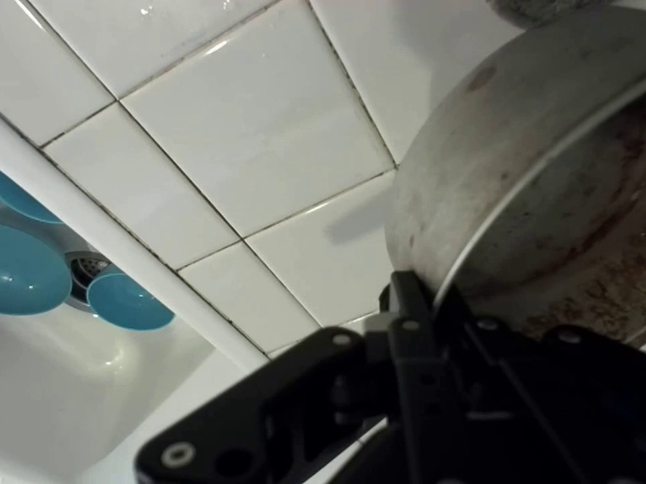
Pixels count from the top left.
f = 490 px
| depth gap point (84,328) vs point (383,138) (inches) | 15 |
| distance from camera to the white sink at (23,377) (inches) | 25 |
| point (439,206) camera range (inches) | 5 |
